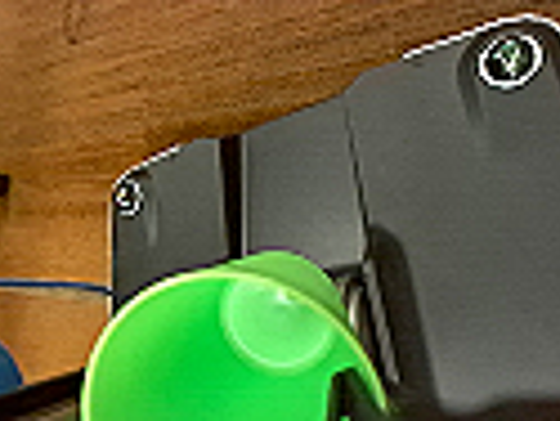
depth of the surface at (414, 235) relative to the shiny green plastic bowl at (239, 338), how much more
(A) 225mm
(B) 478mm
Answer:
A
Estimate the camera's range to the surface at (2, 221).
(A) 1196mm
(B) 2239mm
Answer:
A
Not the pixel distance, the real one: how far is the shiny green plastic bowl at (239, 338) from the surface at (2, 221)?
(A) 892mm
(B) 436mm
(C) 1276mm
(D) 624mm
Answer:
C
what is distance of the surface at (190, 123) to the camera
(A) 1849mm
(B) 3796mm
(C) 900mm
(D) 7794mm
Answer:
C
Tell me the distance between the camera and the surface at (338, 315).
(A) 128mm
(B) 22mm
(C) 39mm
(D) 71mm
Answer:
A
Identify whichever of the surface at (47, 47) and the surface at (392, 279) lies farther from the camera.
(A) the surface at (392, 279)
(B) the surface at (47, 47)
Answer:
B
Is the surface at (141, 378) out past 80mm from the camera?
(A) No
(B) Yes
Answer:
B
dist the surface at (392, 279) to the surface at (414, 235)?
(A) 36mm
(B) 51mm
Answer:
B
